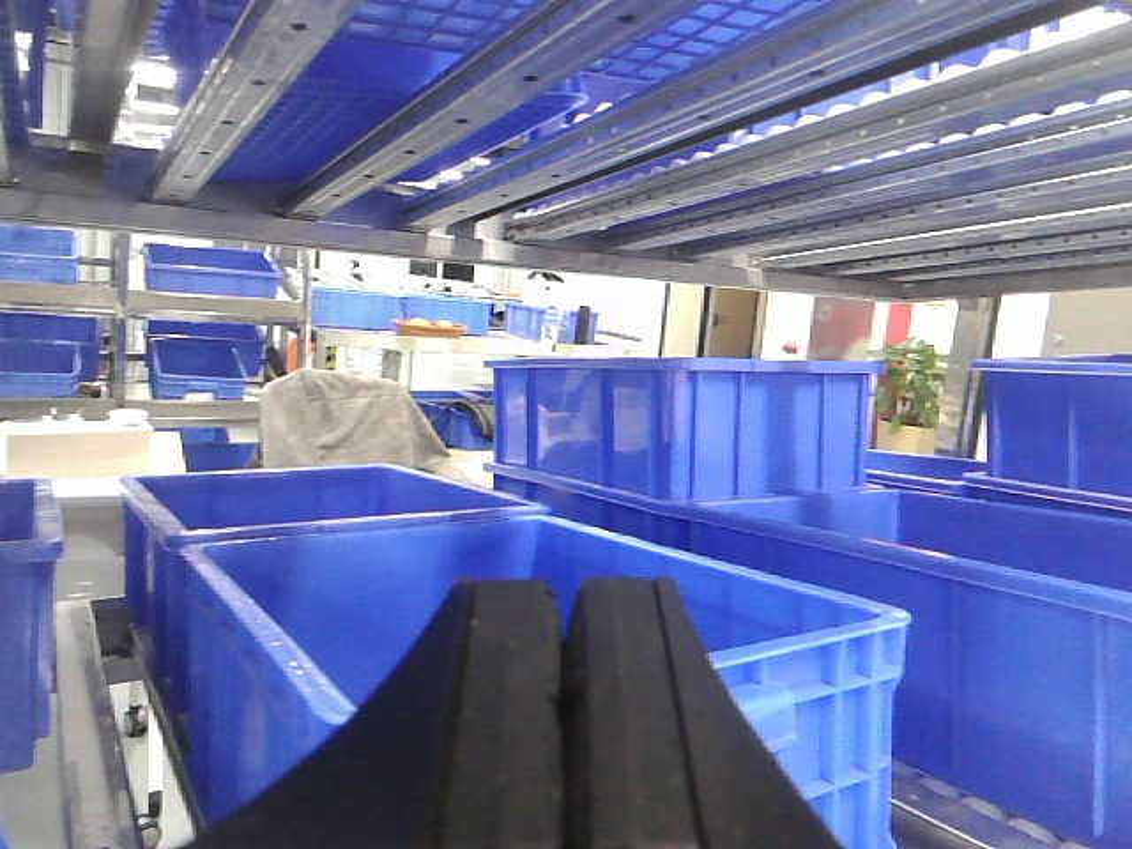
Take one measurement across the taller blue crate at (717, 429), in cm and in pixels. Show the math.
Real size ≈ 47.7 cm
Edges: (497, 429), (867, 429)
Apparent size = 867 − 497 = 370 px
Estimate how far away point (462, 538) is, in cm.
74.4
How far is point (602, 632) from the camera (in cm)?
10.1
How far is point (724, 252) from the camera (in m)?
1.345
